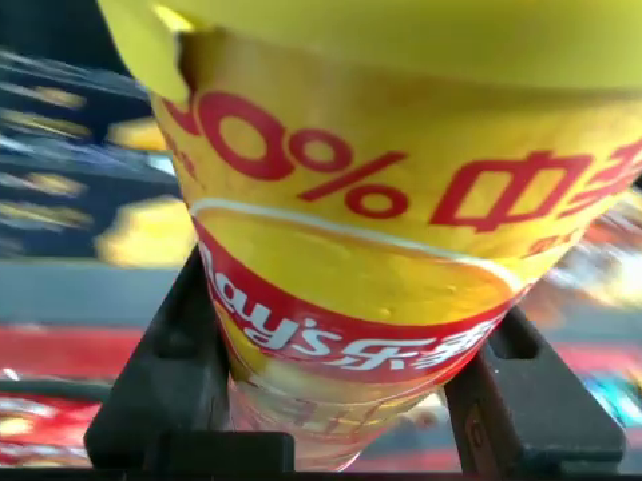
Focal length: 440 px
Given the spot at (617,341) and the spot at (217,245), return the one closer to the camera.
The spot at (217,245)

At what distance from the camera does the spot at (8,116) appear? A rough figure will do.
Approx. 36 centimeters

The spot at (98,266) is how far from the camera? A rough figure will do.
Approx. 37 centimeters

Depth estimate for the spot at (22,271), please. A rough figure will do.
Approx. 34 centimeters

